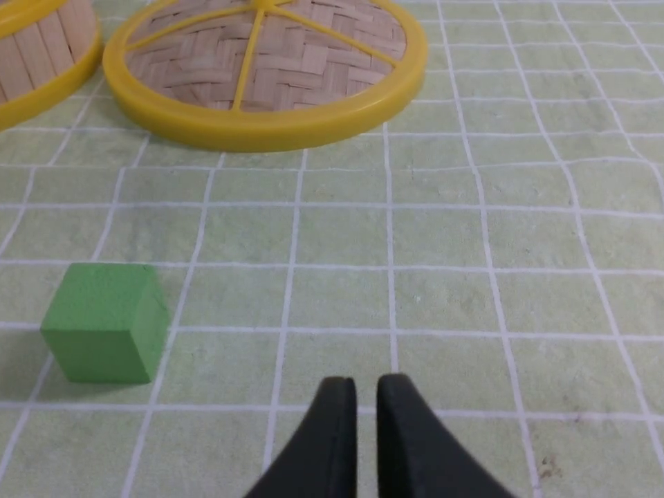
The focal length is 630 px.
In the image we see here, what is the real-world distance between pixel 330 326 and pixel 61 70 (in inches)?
10.55

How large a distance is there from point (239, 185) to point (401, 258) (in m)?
0.102

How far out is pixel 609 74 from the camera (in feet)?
1.439

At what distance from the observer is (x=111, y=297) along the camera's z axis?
242 mm

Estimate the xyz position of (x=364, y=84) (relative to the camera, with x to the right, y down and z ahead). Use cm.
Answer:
(2.0, -10.3, 39.2)

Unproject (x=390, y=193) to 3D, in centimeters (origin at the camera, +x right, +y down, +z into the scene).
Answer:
(3.2, -3.0, 34.2)

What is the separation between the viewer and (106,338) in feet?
0.766

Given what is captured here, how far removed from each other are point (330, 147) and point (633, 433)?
8.77 inches

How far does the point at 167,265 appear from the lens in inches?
11.95

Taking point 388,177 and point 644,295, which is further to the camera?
point 388,177

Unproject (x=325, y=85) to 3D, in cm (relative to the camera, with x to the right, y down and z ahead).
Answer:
(-0.4, -10.0, 38.7)

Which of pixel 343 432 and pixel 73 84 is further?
pixel 73 84

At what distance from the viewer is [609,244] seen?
1.017 feet

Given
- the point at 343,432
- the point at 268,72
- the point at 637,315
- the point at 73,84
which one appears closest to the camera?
the point at 343,432

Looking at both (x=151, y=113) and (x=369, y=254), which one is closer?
(x=369, y=254)

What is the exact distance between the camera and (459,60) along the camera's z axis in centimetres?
45.3

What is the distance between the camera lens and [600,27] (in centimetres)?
49.3

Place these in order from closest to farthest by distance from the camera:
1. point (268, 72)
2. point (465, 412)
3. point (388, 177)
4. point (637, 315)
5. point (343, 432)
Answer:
point (343, 432) < point (465, 412) < point (637, 315) < point (388, 177) < point (268, 72)

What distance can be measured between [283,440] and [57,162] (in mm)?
228

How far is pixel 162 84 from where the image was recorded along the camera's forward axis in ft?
1.295

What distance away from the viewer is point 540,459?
0.227 metres

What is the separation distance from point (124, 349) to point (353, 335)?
0.094 m

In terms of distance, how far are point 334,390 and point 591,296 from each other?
0.215 metres
